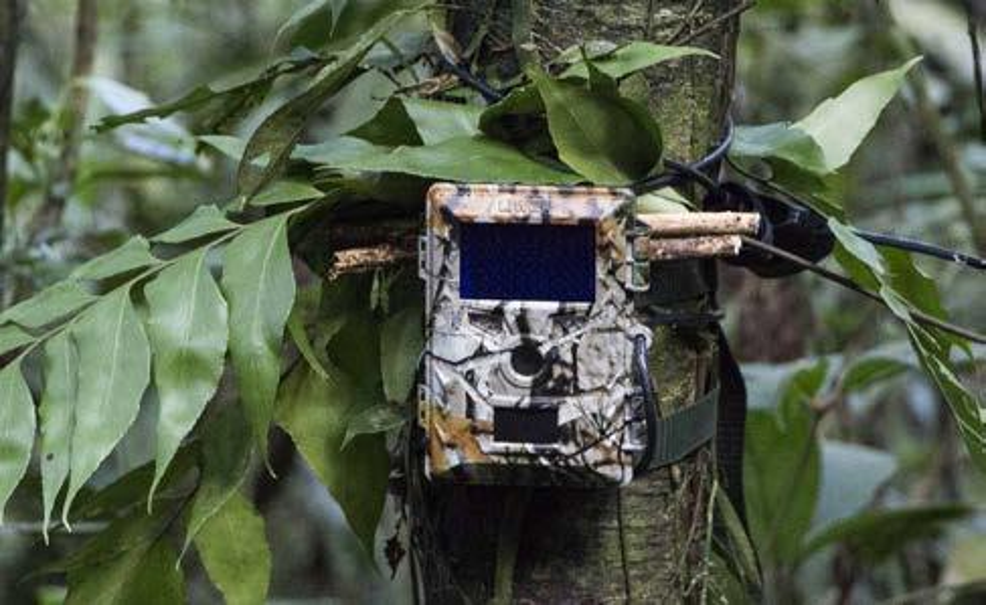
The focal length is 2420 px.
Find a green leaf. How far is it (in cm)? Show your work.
Location: (456, 162)
Opposite edges: (320, 156), (580, 179)
Span in pixels = √((580 − 320)² + (179 − 156)²) = 261 px
Physical span ≈ 12.0 cm
Distance = focal length × physical span / span in pixels = 2420 × 12.0 / 261 = 111.3 cm
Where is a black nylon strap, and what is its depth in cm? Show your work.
Location: (731, 425)
Opposite edges: (719, 326), (744, 525)
Span in pixels = √((744 − 719)² + (525 − 326)²) = 201 px
Physical span ≈ 10.5 cm
Distance = focal length × physical span / span in pixels = 2420 × 10.5 / 201 = 126.4 cm
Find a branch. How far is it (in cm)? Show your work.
Location: (701, 223)
Opposite edges: (640, 221), (758, 223)
Span in pixels = √((758 − 640)² + (223 − 221)²) = 118 px
Physical span ≈ 5.4 cm
Distance = focal length × physical span / span in pixels = 2420 × 5.4 / 118 = 110.7 cm
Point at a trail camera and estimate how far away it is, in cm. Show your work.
Location: (531, 336)
Opposite edges: (523, 187), (537, 484)
Span in pixels = √((537 − 523)² + (484 − 187)²) = 297 px
Physical span ≈ 13.2 cm
Distance = focal length × physical span / span in pixels = 2420 × 13.2 / 297 = 107.6 cm
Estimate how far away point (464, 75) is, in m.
1.190
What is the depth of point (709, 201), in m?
1.195
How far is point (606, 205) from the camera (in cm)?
107.3
